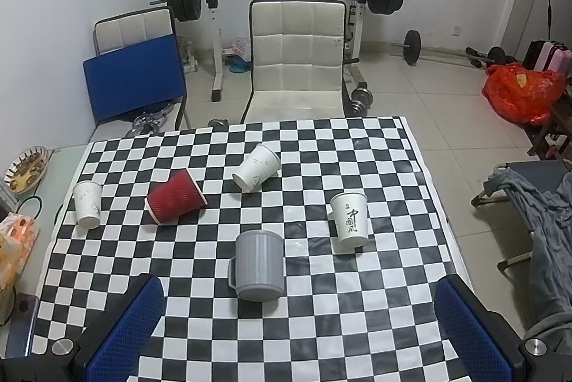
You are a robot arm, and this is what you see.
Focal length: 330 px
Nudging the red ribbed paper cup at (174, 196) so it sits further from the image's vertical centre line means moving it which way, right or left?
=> left
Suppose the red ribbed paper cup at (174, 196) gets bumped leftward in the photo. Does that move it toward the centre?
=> no
